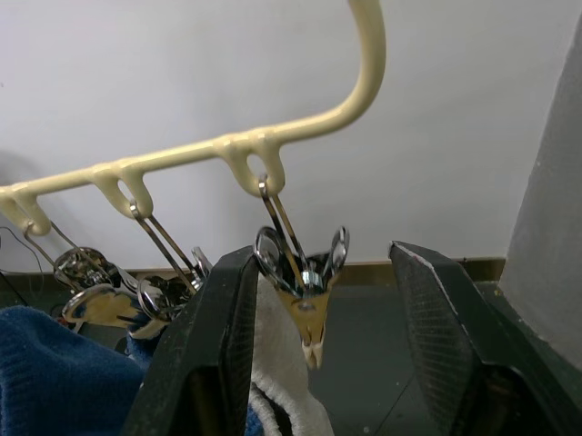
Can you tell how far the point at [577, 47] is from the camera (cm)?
Roughly 67.8 centimetres.

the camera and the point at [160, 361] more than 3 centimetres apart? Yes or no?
Yes.

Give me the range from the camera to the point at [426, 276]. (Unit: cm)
Roughly 8.0 centimetres.

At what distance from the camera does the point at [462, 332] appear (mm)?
Roughly 63 millimetres.

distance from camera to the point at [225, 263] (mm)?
Roughly 88 millimetres.

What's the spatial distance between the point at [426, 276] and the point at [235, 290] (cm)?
Roughly 4.3 centimetres.

